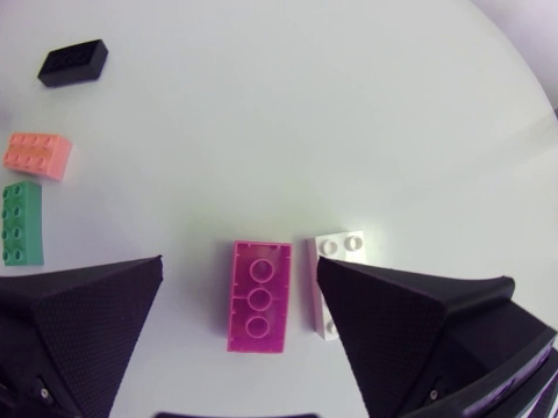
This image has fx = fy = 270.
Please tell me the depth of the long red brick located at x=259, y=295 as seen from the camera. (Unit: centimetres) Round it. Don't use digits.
Fourteen centimetres.
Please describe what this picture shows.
The picture shows several toy building bricks of different colours on a pale surface, with the dark fingers of a gripper in the foreground.
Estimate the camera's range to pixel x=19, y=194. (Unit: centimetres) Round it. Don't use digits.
Twelve centimetres.
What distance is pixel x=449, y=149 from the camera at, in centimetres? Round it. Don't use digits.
Twenty centimetres.
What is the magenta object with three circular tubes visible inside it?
It is a toy building brick lying with its hollow underside facing up.
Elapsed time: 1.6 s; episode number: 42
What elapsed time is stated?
The stated elapsed time is 1.6 s.
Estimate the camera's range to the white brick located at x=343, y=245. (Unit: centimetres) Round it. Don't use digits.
Fifteen centimetres.
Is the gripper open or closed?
The gripper is open.
